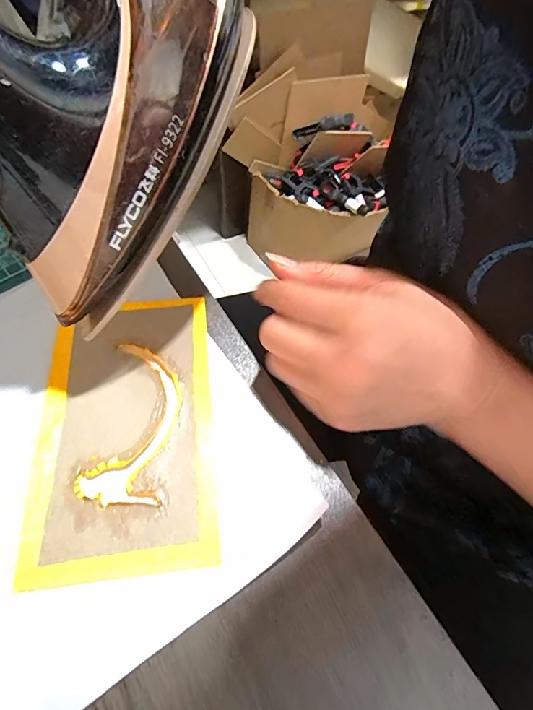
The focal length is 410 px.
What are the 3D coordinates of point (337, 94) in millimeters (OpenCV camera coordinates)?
(185, -677, 1061)

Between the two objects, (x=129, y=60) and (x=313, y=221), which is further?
(x=313, y=221)

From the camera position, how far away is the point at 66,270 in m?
0.183

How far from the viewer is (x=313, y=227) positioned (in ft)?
4.194

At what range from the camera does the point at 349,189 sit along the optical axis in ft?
3.491

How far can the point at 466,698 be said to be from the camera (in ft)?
0.532

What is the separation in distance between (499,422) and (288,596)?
0.128 metres

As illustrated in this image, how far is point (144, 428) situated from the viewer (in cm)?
21.5

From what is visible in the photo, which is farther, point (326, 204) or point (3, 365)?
point (326, 204)

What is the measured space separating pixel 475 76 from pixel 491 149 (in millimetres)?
27

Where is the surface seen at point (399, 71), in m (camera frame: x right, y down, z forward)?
(0.353, -0.750, 1.081)

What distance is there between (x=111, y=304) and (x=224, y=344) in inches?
2.91

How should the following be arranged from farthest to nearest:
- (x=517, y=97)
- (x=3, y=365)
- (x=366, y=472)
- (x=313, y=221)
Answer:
(x=313, y=221) → (x=366, y=472) → (x=3, y=365) → (x=517, y=97)

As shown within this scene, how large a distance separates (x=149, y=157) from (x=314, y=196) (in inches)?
37.94

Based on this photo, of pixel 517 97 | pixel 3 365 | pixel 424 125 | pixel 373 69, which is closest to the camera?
pixel 517 97

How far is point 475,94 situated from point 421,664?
23.1 cm

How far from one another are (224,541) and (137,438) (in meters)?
0.069

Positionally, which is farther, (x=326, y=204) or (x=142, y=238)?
(x=326, y=204)

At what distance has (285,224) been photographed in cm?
127.3

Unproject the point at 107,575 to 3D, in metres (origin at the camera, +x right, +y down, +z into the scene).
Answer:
(-0.071, 0.098, 0.180)

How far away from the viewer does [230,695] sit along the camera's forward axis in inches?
6.38

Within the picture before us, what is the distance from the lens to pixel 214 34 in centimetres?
19.0

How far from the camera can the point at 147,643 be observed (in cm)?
16.8
